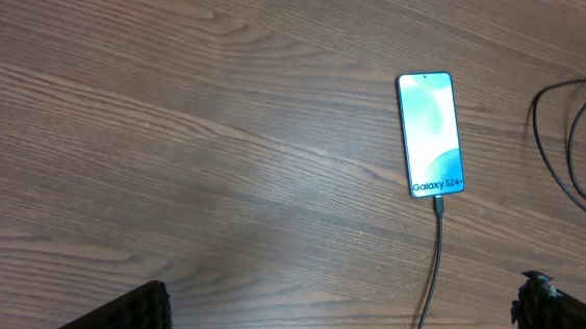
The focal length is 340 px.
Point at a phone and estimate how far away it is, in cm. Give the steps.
Pixel: (427, 86)
Opposite edges: (423, 73), (438, 195)
Span in pixels = sqrt((438 - 423)^2 + (195 - 73)^2) = 123 px
Actual span: about 15.6 cm
Depth = focal length * actual span / span in pixels = 340 * 15.6 / 123 = 43.1 cm
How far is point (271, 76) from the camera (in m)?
0.396
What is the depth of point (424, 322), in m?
0.432
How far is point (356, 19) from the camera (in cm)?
42.1
